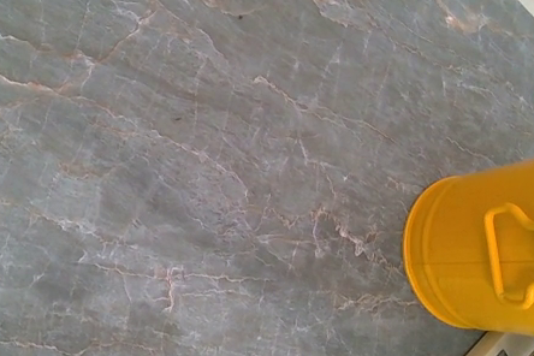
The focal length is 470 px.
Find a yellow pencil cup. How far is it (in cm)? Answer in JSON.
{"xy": [502, 241], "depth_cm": 20.6}
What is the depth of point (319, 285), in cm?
25.9
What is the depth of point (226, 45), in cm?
25.8
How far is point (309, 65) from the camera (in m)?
0.27
